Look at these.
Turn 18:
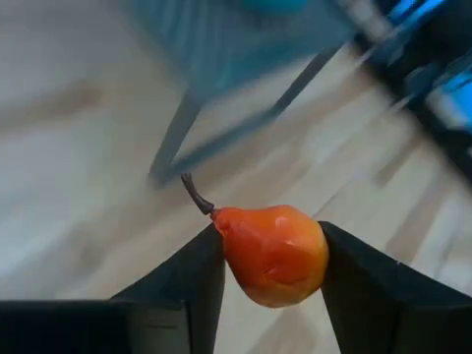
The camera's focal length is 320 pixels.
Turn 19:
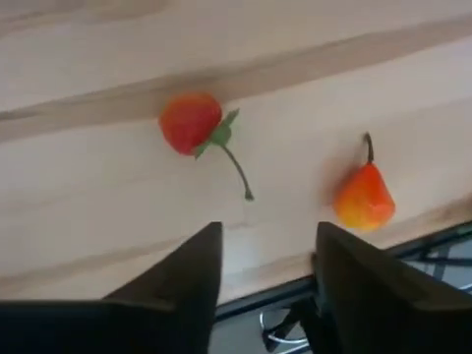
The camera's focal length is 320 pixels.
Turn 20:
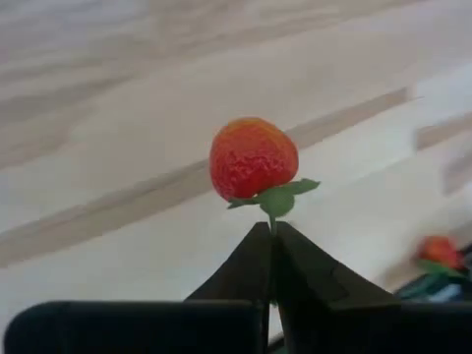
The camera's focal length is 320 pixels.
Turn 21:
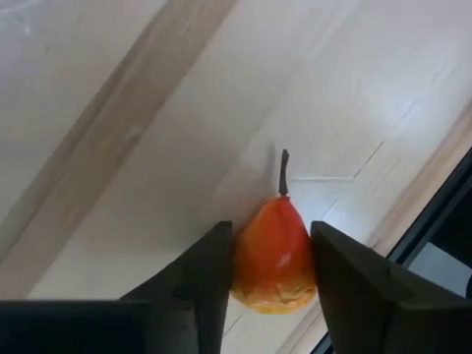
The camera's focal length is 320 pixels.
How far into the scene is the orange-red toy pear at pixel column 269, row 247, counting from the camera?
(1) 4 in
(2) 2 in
1

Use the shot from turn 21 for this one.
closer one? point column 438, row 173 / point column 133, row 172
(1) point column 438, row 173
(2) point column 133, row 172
2

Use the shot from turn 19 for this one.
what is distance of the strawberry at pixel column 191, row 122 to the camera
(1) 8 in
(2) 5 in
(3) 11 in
2

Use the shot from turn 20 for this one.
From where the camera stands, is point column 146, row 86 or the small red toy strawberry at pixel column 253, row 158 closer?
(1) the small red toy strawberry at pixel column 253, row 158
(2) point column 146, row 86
1

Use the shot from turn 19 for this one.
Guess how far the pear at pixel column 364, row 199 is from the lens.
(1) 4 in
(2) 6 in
2

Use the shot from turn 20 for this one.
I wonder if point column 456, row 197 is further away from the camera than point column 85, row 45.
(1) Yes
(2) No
1

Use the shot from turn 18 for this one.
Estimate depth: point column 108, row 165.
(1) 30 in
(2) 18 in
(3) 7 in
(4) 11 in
4

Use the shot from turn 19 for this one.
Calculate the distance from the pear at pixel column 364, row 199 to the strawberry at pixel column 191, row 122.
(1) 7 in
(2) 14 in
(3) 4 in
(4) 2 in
3

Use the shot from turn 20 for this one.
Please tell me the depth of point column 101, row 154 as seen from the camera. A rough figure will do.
5 in

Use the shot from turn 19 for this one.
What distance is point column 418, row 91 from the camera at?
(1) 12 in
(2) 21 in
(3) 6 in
3

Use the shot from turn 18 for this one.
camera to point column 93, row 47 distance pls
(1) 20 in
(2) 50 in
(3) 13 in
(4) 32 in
3

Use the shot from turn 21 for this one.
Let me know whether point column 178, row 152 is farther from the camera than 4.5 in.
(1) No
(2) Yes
1

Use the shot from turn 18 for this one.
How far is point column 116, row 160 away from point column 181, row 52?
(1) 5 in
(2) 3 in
1

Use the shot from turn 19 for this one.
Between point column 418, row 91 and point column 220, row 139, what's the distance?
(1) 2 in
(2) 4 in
2

